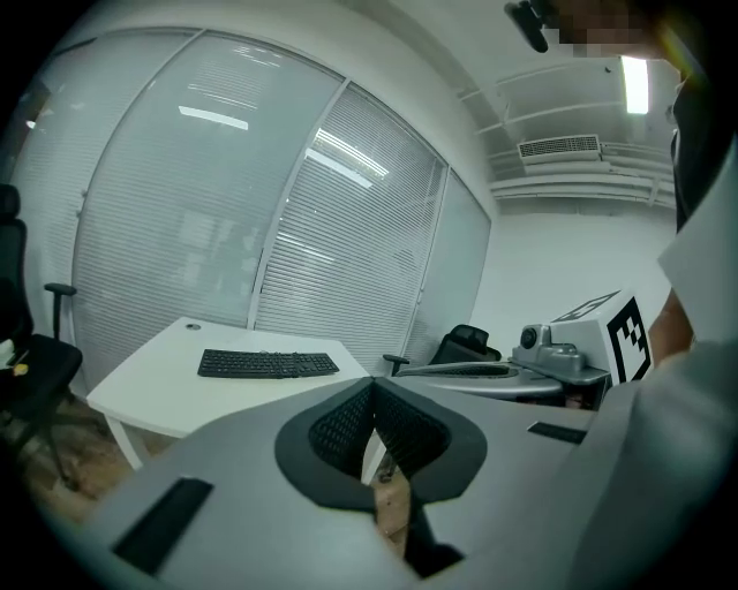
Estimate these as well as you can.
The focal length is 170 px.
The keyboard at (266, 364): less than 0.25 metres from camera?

No.

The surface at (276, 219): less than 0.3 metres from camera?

No.

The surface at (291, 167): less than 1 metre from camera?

Yes.

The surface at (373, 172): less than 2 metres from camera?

Yes.

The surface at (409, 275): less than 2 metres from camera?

Yes.

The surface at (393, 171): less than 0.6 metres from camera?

No.

